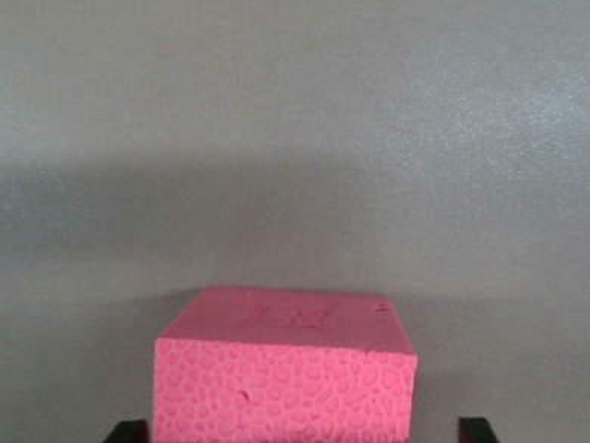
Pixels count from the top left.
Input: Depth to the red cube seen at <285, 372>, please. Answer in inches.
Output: Maybe 5.2 in.
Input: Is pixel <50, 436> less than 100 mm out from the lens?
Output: no
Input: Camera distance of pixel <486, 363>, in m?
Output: Somewhere near 0.193 m.
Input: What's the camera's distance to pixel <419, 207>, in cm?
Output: It's about 18.9 cm away.
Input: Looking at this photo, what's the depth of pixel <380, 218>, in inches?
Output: Its depth is about 7.5 in.
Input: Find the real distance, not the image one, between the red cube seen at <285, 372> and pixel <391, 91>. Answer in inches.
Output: Roughly 3.9 in.
